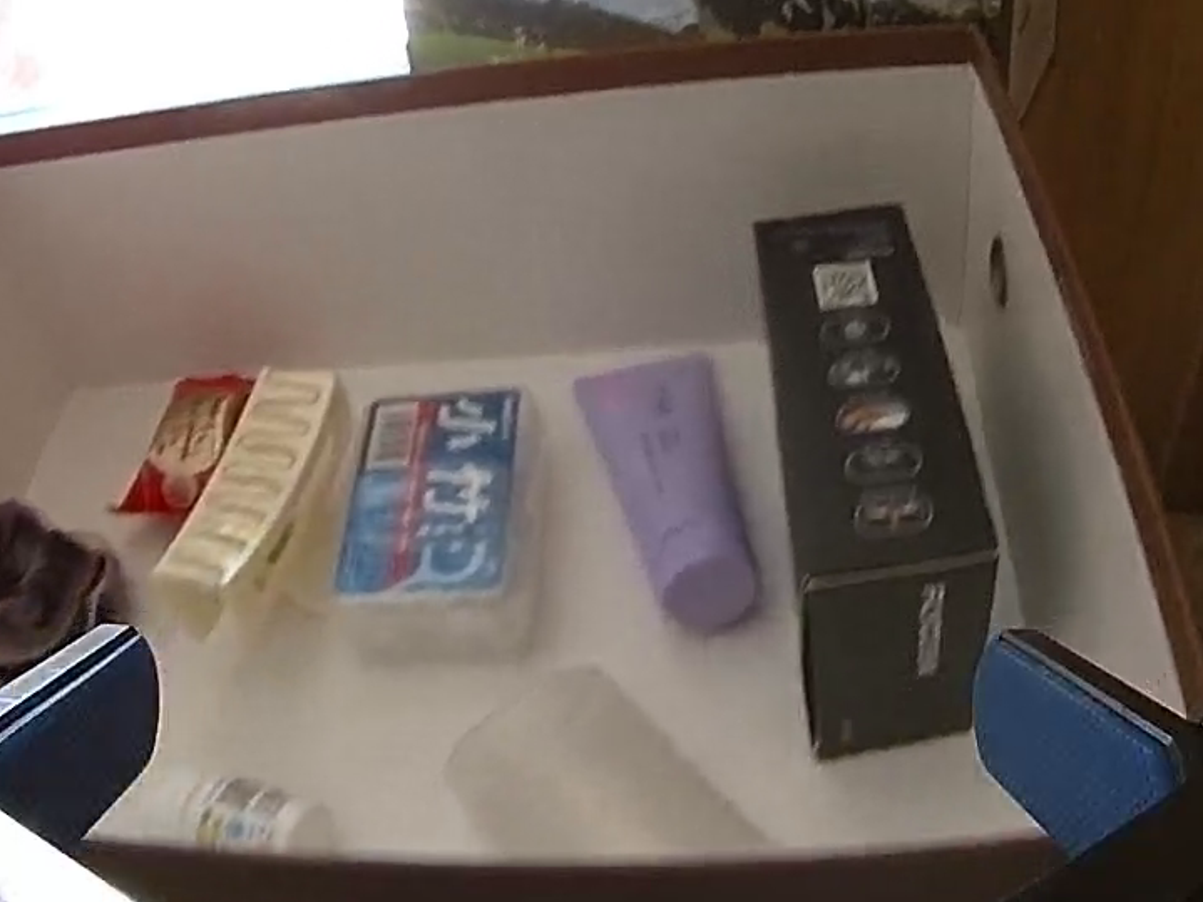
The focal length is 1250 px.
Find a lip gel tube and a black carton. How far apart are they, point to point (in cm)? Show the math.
Lip gel tube: at (658, 437), depth ≈ 37.9 cm
Black carton: at (882, 476), depth ≈ 27.7 cm
Gap in the image plane ≈ 4.4 cm
Depth gap = 37.9 − 27.7 = 10.2 cm
Distance = √(gap in the image plane² + depth gap²) = √(4.4² + 10.2²) = 11.1 cm
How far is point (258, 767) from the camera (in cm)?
33.2
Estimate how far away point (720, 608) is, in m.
0.338
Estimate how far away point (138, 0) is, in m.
1.632
